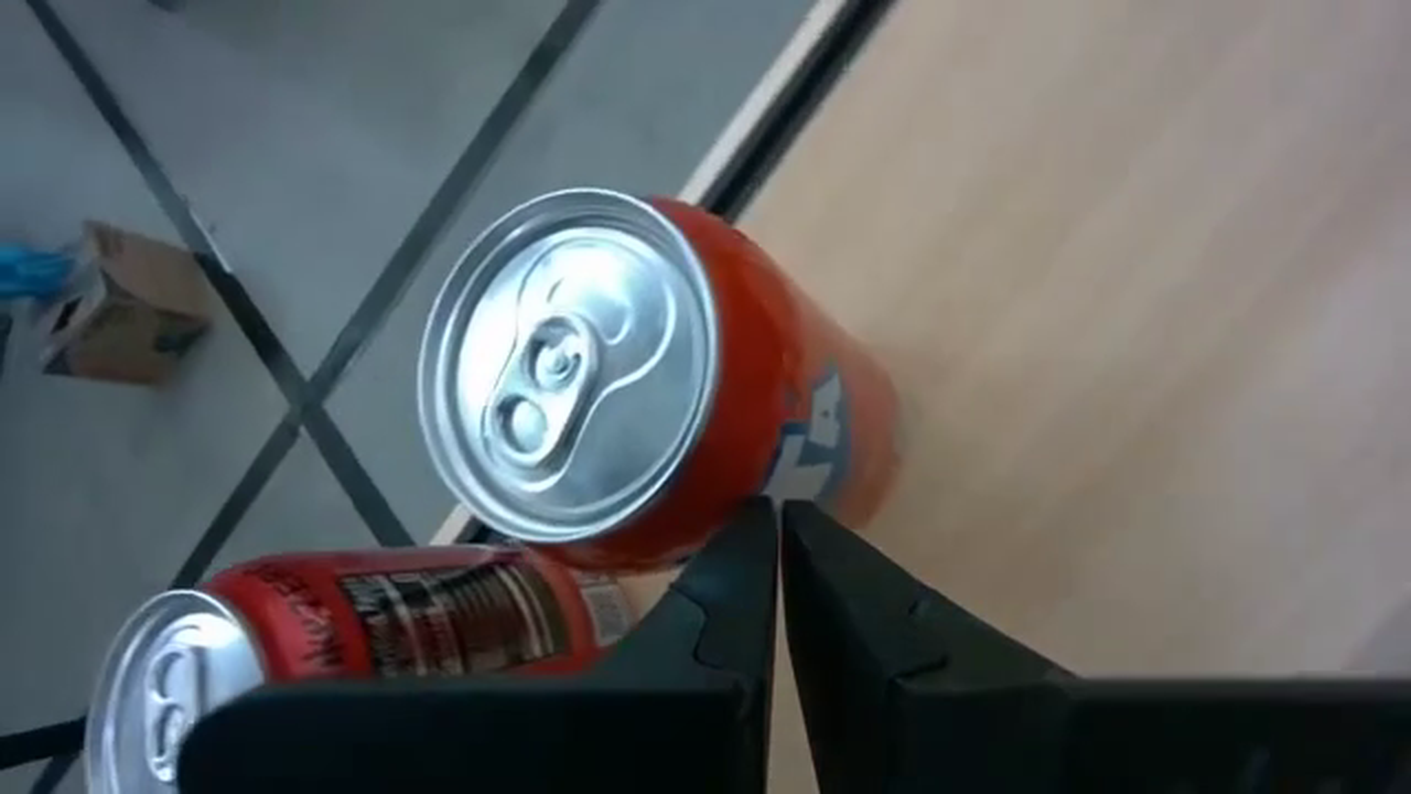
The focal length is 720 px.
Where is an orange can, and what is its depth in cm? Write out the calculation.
Location: (649, 389)
Opposite edges: (659, 199), (659, 567)
Span in pixels = 567 - 199 = 368 px
Physical span ~ 5.6 cm
Depth = focal length * physical span / span in pixels = 720 * 5.6 / 368 = 11.0 cm
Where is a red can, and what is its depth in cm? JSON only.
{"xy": [448, 609], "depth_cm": 15.6}
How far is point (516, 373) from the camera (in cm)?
11.0
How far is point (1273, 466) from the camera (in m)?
0.167
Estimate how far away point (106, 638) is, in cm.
182.3
